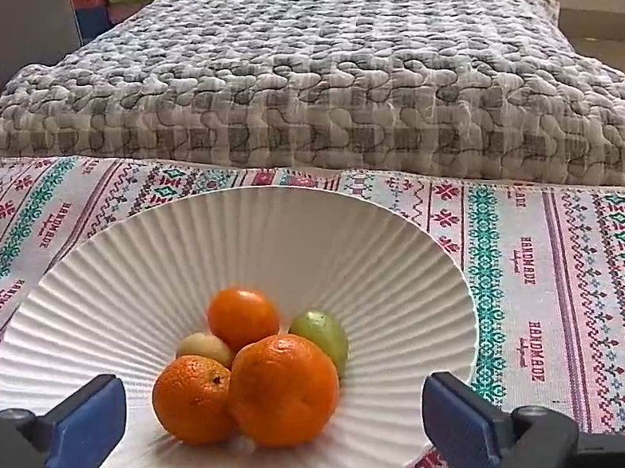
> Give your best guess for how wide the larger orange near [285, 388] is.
1.6 inches.
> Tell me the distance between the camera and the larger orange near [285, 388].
8.1 inches.
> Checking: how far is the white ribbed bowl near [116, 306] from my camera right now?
11.5 inches.
